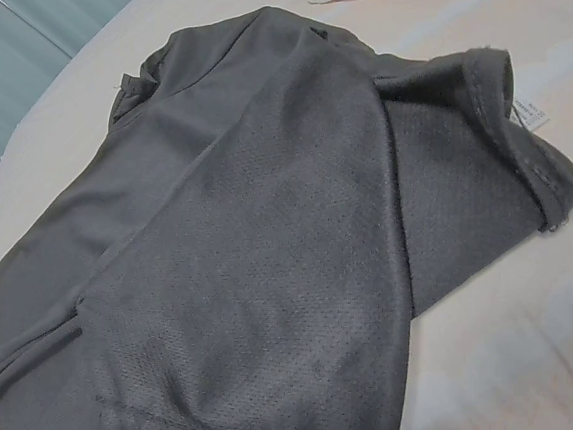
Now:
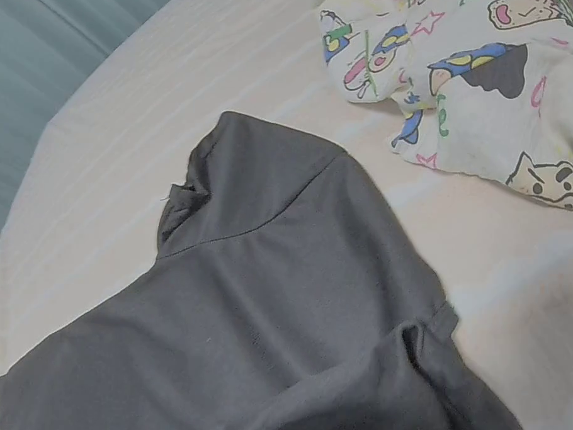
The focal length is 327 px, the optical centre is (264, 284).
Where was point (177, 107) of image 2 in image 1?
[135, 52]
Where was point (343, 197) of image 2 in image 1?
[268, 29]
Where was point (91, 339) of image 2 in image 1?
[43, 236]
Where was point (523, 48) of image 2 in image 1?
out of view
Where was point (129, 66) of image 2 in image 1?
[94, 52]
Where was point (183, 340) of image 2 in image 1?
[126, 182]
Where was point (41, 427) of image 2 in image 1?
out of view
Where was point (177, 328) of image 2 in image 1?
[122, 177]
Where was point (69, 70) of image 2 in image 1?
[37, 77]
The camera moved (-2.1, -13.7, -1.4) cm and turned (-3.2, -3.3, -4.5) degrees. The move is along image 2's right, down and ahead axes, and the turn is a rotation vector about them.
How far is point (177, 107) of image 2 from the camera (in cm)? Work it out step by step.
Same point in image 1: (135, 52)
Lens distortion: too large to triangulate
Estimated depth ≈ 40.6 cm
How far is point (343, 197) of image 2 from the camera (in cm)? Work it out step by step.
Same point in image 1: (268, 29)
Lens distortion: too large to triangulate
Estimated depth ≈ 20.1 cm
